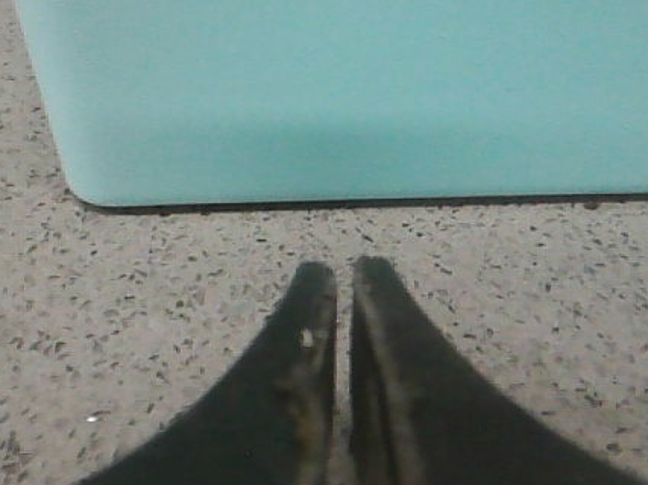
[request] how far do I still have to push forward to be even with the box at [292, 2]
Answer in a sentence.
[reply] For the fingertips to be even with the box at [292, 2], the arm must advance 58 mm.
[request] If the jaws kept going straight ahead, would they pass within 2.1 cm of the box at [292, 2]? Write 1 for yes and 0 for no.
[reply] 0
